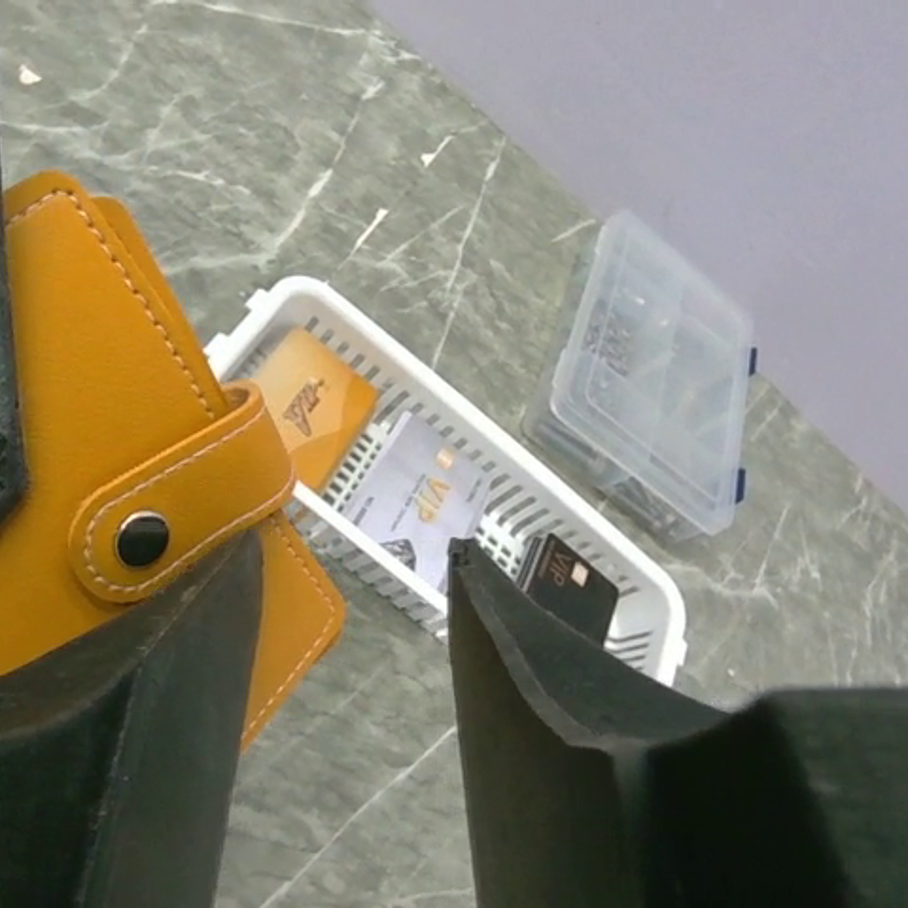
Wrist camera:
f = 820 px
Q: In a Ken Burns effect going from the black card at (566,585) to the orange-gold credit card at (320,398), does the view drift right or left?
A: left
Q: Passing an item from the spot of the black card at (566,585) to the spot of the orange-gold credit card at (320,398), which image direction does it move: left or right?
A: left
